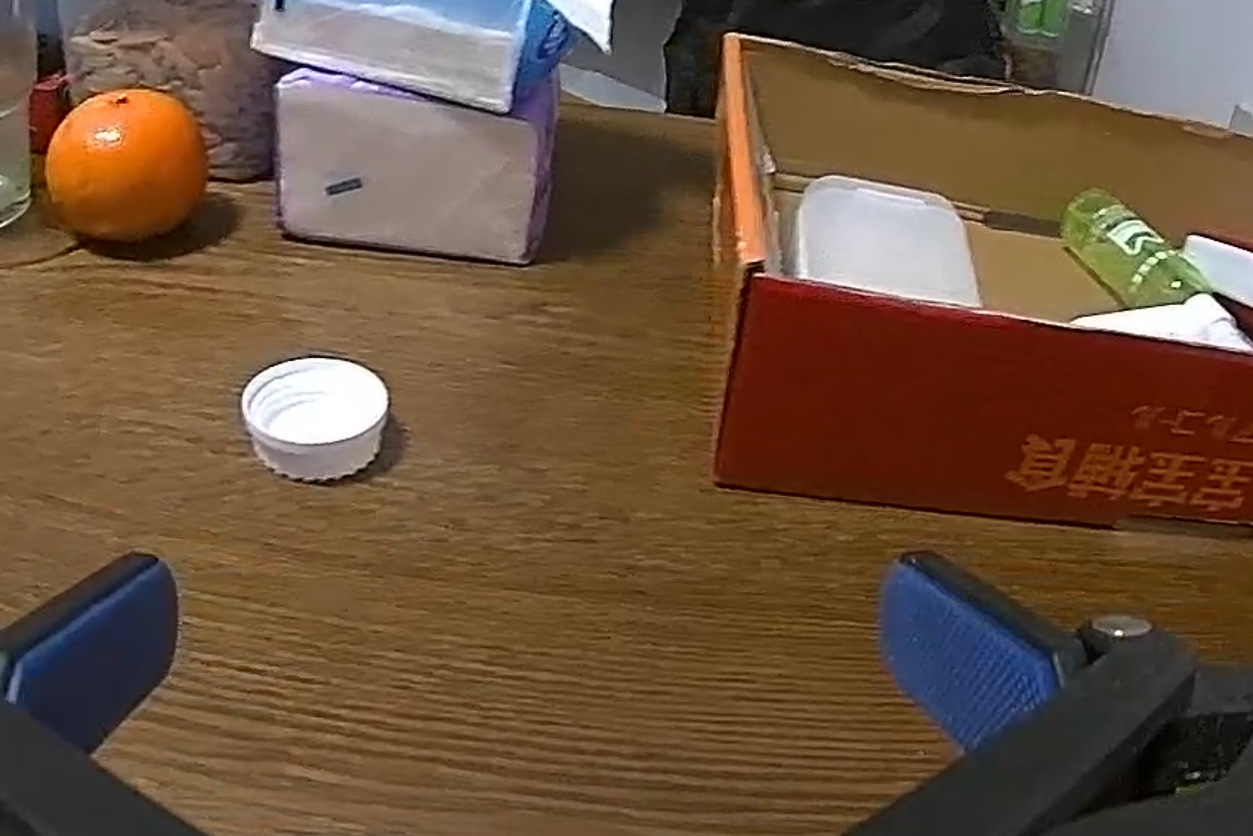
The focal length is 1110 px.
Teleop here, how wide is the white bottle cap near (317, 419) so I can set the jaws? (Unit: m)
Approximately 0.041 m
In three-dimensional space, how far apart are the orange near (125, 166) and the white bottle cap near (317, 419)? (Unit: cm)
Approximately 14.7 cm
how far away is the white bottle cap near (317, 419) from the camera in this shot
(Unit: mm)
Approximately 300 mm
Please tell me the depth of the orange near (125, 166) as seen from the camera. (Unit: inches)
Approximately 15.1 in
